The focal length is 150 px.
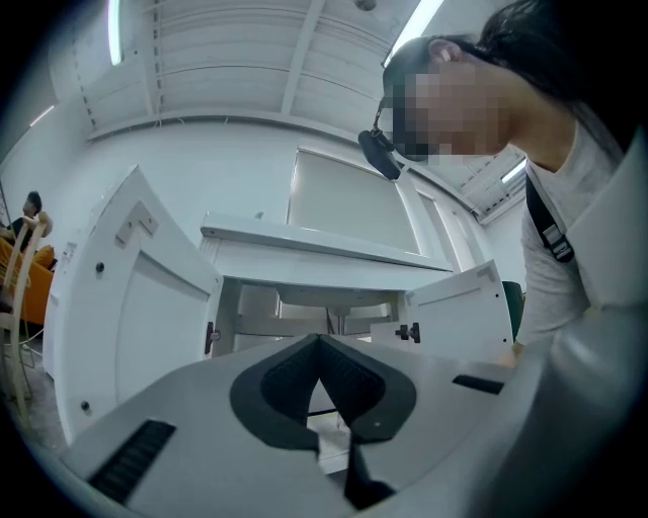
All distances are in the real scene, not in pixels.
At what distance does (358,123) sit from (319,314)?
2364mm

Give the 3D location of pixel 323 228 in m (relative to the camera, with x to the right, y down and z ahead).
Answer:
(0.012, -0.268, 1.302)

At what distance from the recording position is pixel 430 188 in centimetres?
228.0

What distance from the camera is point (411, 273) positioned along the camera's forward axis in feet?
1.660

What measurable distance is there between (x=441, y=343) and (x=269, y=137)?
2210mm

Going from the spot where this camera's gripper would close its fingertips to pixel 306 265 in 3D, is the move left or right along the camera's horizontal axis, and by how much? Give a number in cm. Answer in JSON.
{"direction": "left", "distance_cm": 4.9}

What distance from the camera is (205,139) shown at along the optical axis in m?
1.147

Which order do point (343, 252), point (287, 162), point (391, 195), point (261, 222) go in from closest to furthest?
1. point (261, 222)
2. point (343, 252)
3. point (287, 162)
4. point (391, 195)

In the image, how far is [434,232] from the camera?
169.5 cm

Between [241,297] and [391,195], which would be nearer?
[241,297]

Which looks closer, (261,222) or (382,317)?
(261,222)

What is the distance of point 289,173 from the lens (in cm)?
125.8

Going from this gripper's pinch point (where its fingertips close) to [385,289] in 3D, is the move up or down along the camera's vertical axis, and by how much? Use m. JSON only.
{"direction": "down", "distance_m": 0.042}

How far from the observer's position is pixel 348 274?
42.0 centimetres

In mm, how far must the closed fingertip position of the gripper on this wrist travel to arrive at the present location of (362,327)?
824

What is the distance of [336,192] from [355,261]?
1.334 metres

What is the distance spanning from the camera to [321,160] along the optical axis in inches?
69.29

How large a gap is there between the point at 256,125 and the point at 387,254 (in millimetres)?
2252

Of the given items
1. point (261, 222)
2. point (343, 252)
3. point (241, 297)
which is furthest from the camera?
point (241, 297)

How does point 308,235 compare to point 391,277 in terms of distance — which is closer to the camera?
point 308,235

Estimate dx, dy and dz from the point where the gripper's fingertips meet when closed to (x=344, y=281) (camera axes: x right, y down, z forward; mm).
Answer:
(54, 9, 298)

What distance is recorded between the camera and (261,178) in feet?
3.714

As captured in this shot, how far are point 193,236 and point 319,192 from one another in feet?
3.831

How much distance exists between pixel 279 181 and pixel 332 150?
108.9cm

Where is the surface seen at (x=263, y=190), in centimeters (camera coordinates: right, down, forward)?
(-45.3, -53.2, 108.5)

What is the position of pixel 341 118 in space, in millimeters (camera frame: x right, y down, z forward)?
(261, -1862, 1588)

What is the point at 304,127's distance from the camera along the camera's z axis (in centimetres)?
165.3
